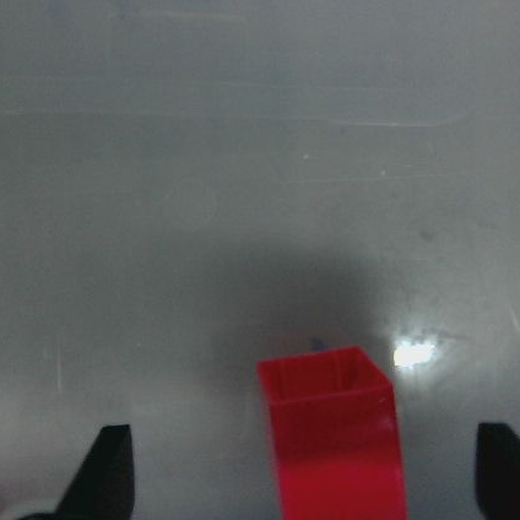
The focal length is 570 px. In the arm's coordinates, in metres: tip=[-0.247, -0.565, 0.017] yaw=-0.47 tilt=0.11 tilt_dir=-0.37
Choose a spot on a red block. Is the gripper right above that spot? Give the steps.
Red block: pixel (332, 440)
Where the gripper would land: (307, 431)
Gap right in the picture ≈ 0.001 m
Gap up in the picture ≈ 0.009 m
Picture right, in the arm's axes = (cos(yaw), sin(yaw)) = (cos(-0.47), sin(-0.47)) = (0.892, -0.453)
Picture up, in the arm's axes = (-sin(yaw), cos(yaw)) = (0.453, 0.892)
Move = gap right × picture right + gap up × picture up = 0.001 × (0.892, -0.453) + 0.009 × (0.453, 0.892) = (0.005, 0.008) m
Target = tip + move = (-0.247, -0.565) + (0.005, 0.008) = (-0.242, -0.557) m
Length of the move = √(0.005² + 0.008²) = 0.009 m
Lined up (within 0.02 m)? 0.009 < 0.02, so yes
